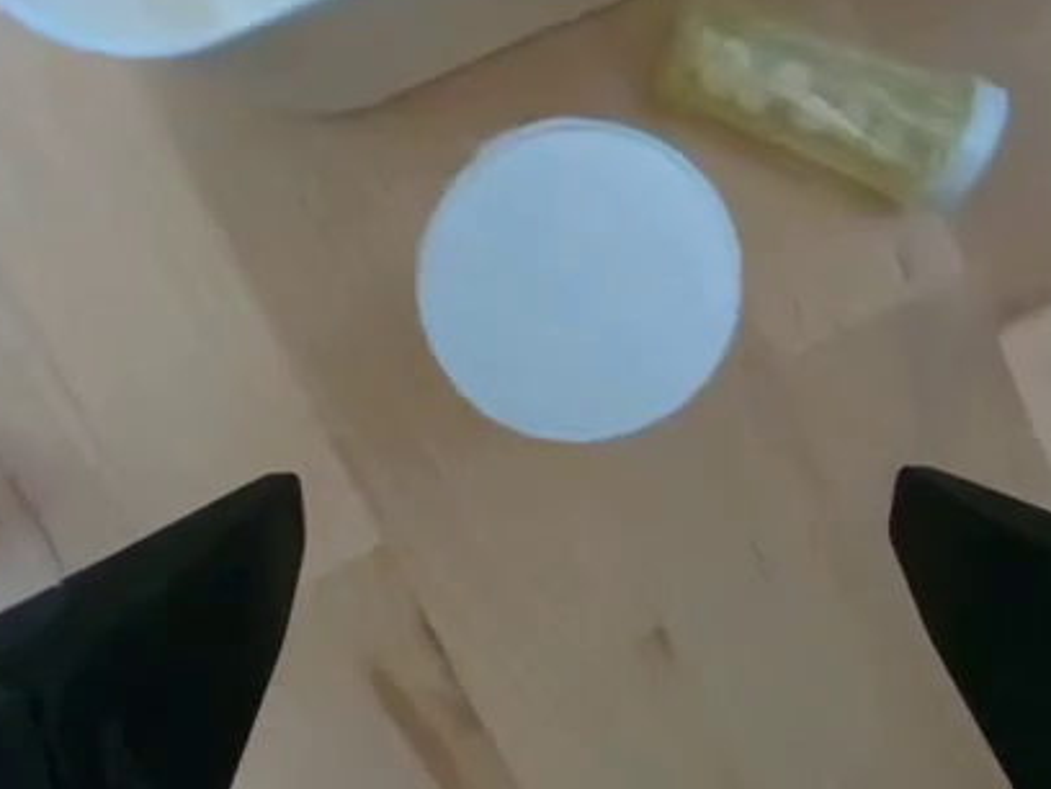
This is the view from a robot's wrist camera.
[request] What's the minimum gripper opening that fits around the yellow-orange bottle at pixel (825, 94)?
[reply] Around 2.4 cm.
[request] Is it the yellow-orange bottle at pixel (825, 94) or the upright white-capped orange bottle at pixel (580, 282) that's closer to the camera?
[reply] The upright white-capped orange bottle.
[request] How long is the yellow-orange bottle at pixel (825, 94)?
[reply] Around 6.5 cm.
